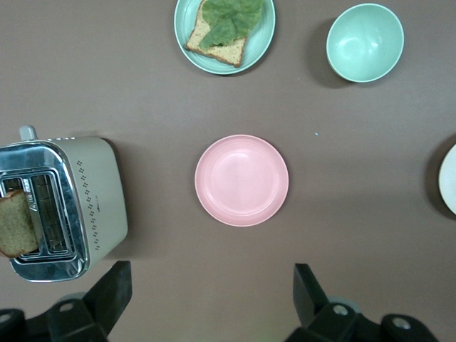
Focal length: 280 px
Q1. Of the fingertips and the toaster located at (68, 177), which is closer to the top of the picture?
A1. The toaster located at (68, 177).

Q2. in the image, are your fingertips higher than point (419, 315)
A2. Yes.

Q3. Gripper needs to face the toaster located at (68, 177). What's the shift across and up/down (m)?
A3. Left by 0.260 m, then up by 0.030 m.

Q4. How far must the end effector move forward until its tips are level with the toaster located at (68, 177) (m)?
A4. Around 0.296 m.

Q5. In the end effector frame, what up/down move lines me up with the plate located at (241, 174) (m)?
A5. Up by 0.021 m.

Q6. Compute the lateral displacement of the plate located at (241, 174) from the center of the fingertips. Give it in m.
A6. Right by 0.033 m.

